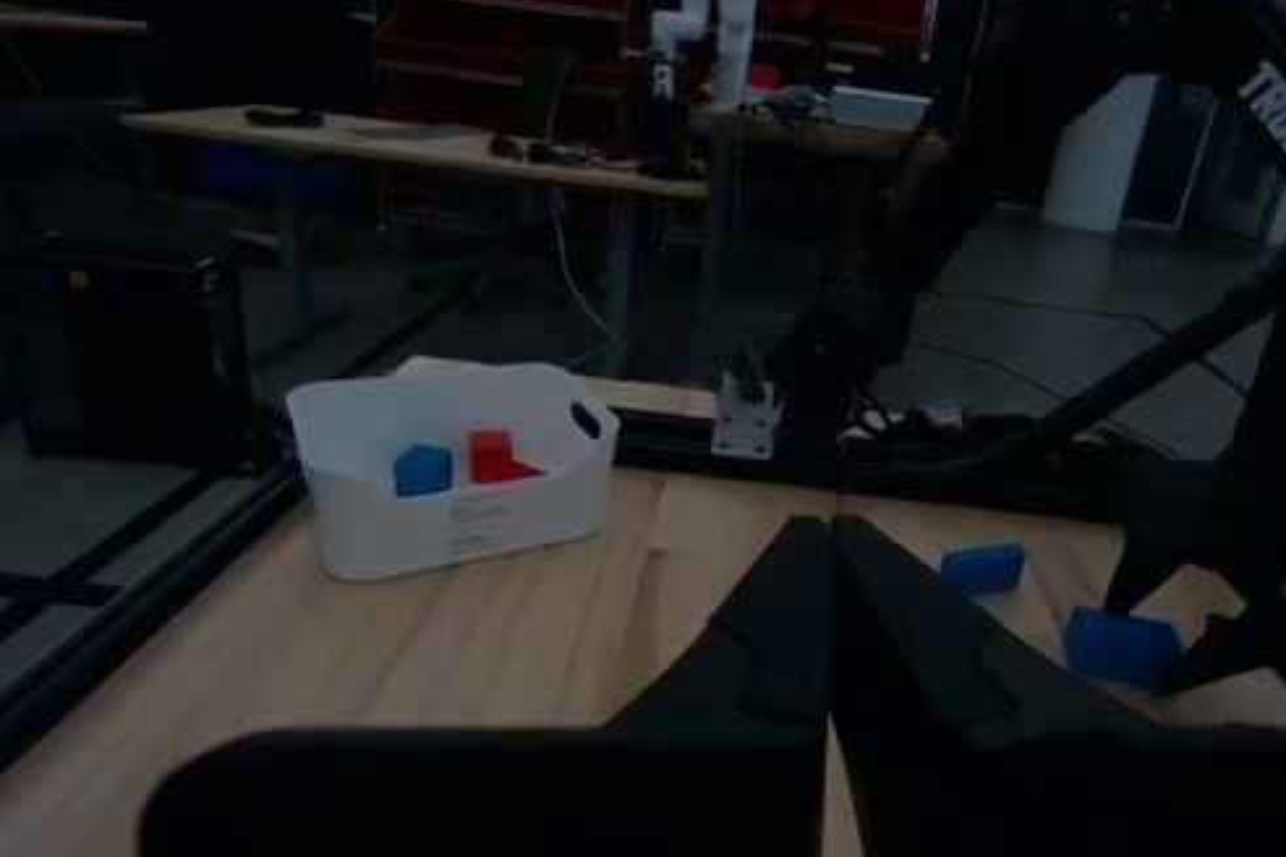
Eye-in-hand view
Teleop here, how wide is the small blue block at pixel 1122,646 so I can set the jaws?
~1.6 inches
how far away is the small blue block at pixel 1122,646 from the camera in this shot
~20.1 inches
